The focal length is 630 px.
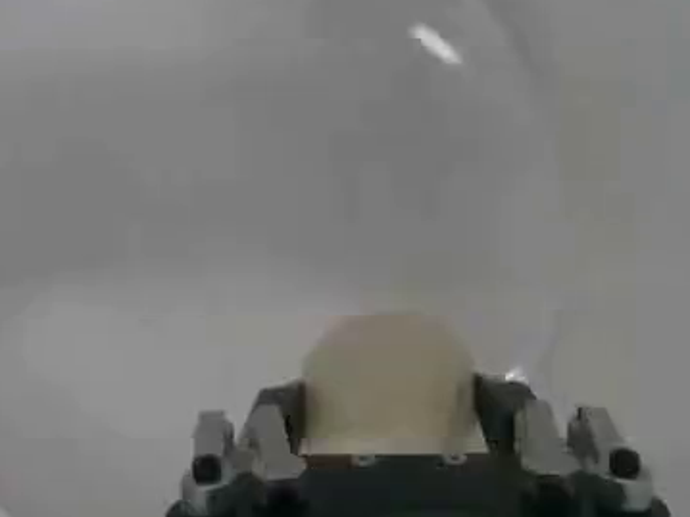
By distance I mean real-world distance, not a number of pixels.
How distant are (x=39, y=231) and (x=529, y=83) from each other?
22.6 cm

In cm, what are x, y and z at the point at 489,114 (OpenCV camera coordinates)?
(6.6, -6.6, 28.6)

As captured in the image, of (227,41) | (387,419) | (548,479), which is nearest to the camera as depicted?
(548,479)

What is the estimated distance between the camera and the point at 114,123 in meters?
0.261

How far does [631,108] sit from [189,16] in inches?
8.32

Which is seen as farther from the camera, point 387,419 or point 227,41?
point 227,41

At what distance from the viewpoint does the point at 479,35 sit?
28.2cm

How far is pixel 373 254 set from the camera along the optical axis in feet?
0.930

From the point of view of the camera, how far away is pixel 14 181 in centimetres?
26.0

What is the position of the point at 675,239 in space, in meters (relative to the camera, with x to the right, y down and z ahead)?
(0.169, -0.010, 0.313)

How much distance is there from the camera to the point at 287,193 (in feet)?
0.904

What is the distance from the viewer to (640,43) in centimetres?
30.1

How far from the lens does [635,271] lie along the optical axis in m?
0.311

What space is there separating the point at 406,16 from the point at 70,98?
0.147 m

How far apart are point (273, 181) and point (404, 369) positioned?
0.119 meters

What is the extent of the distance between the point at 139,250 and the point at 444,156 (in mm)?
141

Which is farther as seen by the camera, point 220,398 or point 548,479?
point 220,398

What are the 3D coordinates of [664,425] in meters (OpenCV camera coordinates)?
(0.168, 0.088, 0.325)

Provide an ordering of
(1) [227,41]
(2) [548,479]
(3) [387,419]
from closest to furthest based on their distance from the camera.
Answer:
(2) [548,479], (3) [387,419], (1) [227,41]

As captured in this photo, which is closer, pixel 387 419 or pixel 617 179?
pixel 387 419

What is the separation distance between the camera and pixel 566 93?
29.3 cm

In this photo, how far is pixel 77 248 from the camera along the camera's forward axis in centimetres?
26.7

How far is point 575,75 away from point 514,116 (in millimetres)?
38
